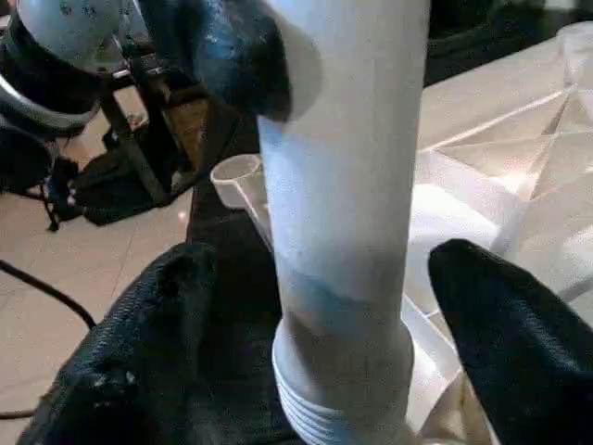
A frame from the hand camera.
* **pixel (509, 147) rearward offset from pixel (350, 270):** 9.6 in
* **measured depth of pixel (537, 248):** 9.0 in
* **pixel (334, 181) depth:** 2.8 in
